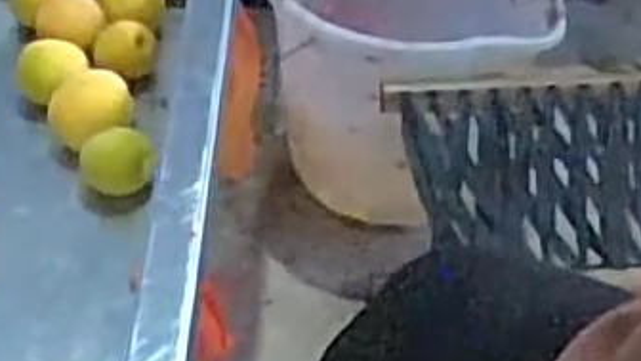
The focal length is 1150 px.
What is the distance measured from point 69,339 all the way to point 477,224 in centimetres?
33.9

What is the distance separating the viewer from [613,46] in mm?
1330

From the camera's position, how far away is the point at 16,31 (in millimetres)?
720

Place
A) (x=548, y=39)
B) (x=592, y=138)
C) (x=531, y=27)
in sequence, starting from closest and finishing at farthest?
(x=592, y=138) → (x=548, y=39) → (x=531, y=27)

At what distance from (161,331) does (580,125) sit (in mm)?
484

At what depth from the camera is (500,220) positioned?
0.80 meters

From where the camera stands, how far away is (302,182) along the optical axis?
1.13 meters

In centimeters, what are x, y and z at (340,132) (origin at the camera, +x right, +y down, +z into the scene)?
(1.8, -4.3, 102.7)

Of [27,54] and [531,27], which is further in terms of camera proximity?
[531,27]

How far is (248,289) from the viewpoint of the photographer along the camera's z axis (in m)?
1.05

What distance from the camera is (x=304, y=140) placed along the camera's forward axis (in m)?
1.07

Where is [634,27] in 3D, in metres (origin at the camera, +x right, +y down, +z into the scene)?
(0.376, -0.183, 1.366)

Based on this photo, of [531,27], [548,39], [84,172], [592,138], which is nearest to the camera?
[84,172]

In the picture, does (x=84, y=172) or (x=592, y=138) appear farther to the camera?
(x=592, y=138)

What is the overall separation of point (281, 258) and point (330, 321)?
92 mm

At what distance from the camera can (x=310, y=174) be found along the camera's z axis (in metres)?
1.11

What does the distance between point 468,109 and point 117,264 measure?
1.294 ft

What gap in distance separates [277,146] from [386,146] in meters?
0.18

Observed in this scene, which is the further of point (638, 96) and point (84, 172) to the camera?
point (638, 96)

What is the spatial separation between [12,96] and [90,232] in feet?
0.40

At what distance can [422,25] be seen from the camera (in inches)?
43.78

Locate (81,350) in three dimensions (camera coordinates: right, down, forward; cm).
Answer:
(-11.4, 8.1, 54.9)

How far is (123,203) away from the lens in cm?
60.3
